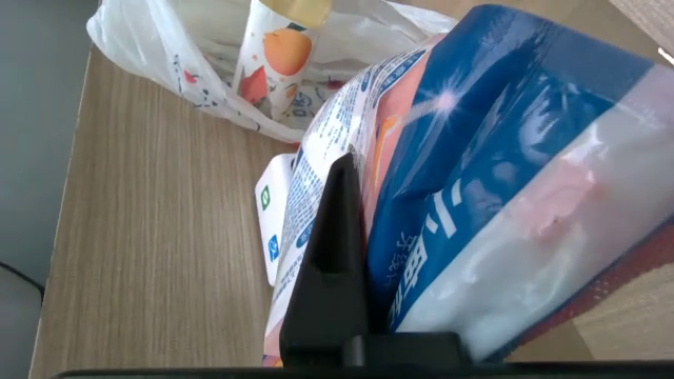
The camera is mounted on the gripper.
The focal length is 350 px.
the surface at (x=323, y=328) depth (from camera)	6 centimetres
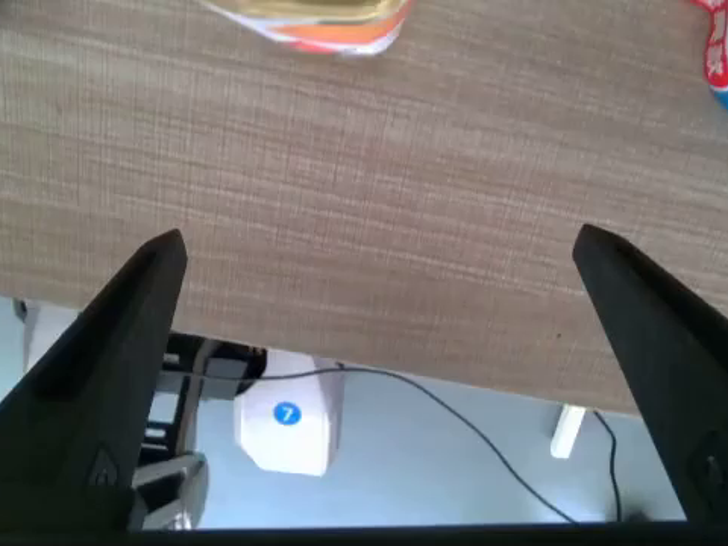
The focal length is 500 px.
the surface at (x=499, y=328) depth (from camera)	27 centimetres
